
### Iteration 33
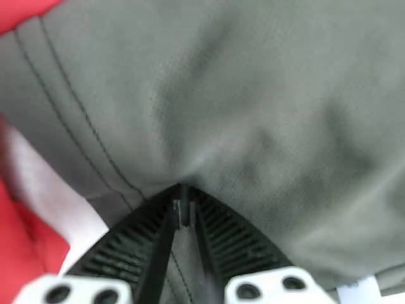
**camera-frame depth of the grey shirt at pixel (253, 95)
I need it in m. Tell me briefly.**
0.108 metres from the camera.

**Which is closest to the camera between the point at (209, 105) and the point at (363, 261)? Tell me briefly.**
Closer: the point at (209, 105)


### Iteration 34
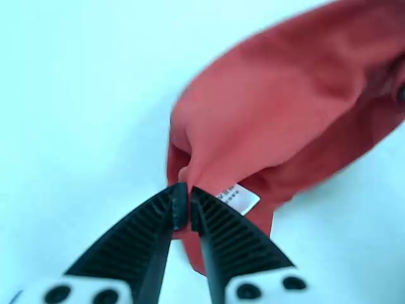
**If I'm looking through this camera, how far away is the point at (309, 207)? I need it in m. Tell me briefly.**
Roughly 0.262 metres from the viewpoint.

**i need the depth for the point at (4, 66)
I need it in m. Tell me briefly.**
Close to 0.308 metres.

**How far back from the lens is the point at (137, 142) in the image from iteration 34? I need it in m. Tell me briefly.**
Roughly 0.286 metres.

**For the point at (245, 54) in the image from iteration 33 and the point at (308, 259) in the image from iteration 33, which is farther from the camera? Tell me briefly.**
Farther: the point at (308, 259) in the image from iteration 33


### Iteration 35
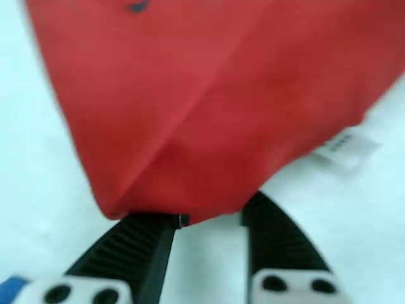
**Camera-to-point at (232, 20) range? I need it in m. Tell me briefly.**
0.106 metres.

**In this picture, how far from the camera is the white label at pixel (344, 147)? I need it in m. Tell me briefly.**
0.108 metres or so.

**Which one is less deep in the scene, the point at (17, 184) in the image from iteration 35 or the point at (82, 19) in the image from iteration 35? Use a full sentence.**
The point at (82, 19) in the image from iteration 35 is closer to the camera.

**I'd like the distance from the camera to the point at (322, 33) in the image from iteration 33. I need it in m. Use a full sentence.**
The camera is 0.105 metres from the point at (322, 33) in the image from iteration 33.


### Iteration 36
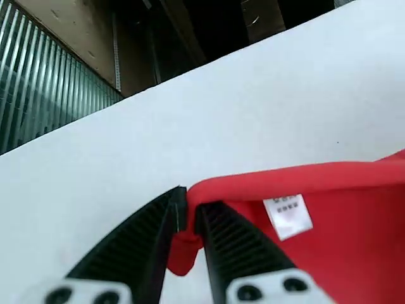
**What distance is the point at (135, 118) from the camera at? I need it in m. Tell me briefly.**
0.316 metres from the camera.


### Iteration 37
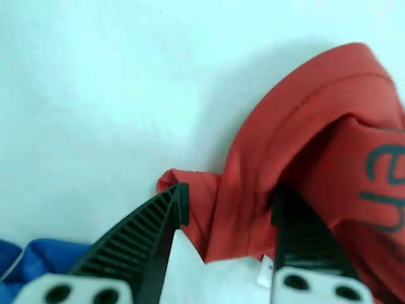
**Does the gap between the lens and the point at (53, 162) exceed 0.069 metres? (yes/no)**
yes

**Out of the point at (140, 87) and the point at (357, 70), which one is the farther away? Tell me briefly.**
The farther one is the point at (140, 87).


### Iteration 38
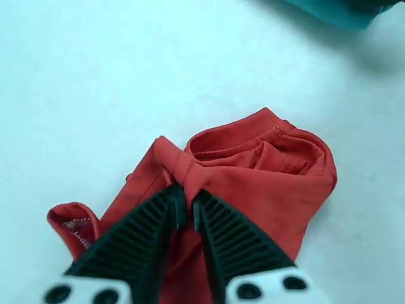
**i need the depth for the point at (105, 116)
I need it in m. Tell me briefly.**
Estimated at 0.220 metres.

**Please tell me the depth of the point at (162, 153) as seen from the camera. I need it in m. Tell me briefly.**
That's 0.144 metres.

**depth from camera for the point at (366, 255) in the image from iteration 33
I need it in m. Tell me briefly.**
Roughly 0.132 metres.

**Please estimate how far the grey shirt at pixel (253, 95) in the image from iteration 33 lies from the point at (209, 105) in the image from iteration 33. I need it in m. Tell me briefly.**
Looks like 0.017 metres.

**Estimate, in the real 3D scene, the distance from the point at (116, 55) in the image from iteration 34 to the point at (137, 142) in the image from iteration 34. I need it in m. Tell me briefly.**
Around 0.088 metres, point to point.

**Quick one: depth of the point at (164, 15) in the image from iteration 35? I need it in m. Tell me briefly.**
Close to 0.112 metres.

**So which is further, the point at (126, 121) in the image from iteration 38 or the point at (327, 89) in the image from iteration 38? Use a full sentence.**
That would be the point at (126, 121) in the image from iteration 38.

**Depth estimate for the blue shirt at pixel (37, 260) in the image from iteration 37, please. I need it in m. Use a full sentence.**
The blue shirt at pixel (37, 260) in the image from iteration 37 sits about 0.155 metres away.

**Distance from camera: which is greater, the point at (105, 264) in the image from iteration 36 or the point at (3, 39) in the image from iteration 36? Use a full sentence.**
The point at (3, 39) in the image from iteration 36 is farther.

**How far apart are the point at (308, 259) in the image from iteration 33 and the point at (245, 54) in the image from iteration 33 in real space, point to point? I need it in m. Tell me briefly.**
Somewhere around 0.094 metres.

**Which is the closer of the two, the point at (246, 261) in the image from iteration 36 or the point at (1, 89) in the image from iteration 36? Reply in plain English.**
Looks like the point at (246, 261) in the image from iteration 36.

